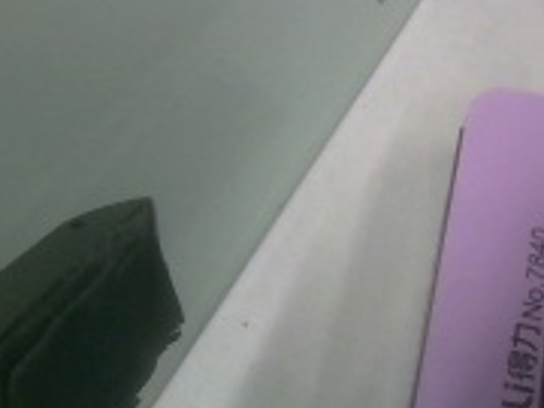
Is the distance from the camera to pixel column 95, row 122 smaller than the distance from the camera to pixel column 222, row 297? (yes/no)
yes
Is the distance from the camera to pixel column 500, row 55 smaller than the distance from the camera to pixel column 110, row 170? (yes/no)
no
Is the distance from the camera to pixel column 427, row 361 smaller than the distance from the camera to pixel column 276, row 231? (yes/no)
yes
Along the viewing direction, how far away is pixel column 303, row 312 in meters?
Looks like 0.15 meters.
I'm wondering how far pixel column 276, row 231 is from pixel column 427, row 361. (in meters)
My estimate is 0.05 meters.
